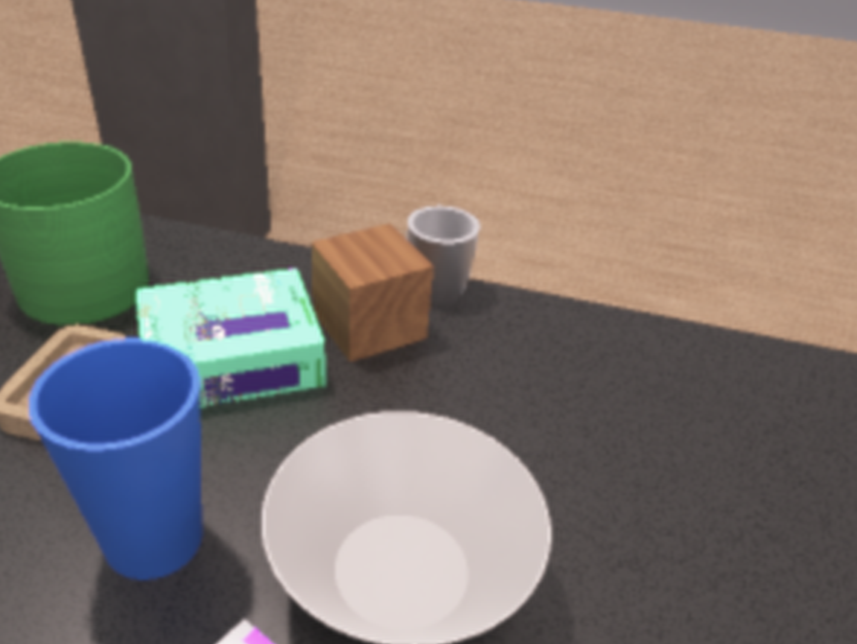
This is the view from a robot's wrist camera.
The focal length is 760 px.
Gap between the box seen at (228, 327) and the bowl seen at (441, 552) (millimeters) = 81
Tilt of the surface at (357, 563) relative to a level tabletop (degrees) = 0
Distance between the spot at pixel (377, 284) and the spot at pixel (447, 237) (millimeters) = 112
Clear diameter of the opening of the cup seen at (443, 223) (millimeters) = 43
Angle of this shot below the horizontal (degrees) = 37
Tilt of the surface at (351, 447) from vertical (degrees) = 34
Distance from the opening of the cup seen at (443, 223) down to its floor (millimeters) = 53
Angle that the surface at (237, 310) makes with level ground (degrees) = 0
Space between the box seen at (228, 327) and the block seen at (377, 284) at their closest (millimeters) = 10
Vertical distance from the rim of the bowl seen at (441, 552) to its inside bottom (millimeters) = 43
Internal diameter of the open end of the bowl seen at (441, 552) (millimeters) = 126
